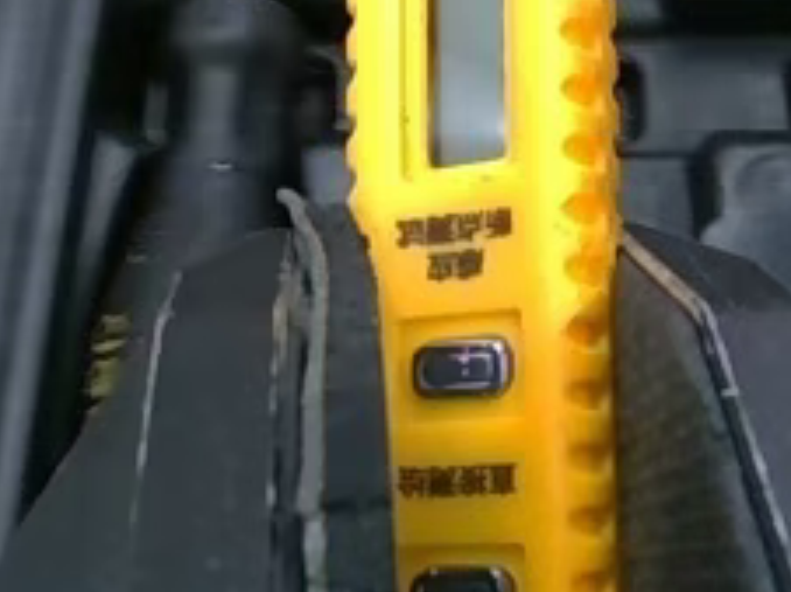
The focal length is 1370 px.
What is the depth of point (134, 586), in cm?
6.2
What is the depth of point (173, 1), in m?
0.189
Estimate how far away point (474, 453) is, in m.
0.089
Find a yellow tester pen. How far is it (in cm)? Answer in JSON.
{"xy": [484, 40], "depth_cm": 9.6}
